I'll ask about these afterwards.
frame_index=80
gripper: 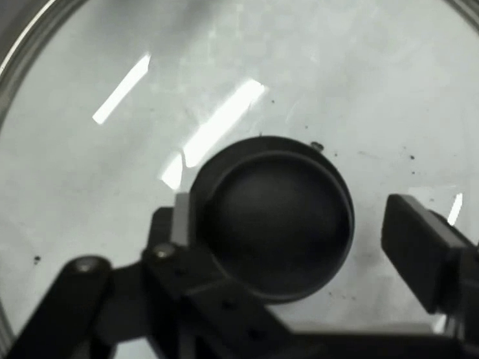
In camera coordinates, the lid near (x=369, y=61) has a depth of 21 cm.
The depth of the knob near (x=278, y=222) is 17 cm.
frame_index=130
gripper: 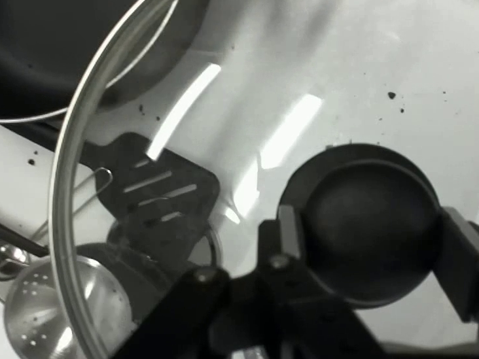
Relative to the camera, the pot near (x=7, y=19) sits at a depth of 41 cm.
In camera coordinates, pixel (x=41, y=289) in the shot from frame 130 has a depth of 43 cm.
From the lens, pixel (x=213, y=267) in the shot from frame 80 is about 12 cm away.
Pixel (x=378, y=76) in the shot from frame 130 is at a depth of 37 cm.
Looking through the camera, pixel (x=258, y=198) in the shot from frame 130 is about 40 cm away.
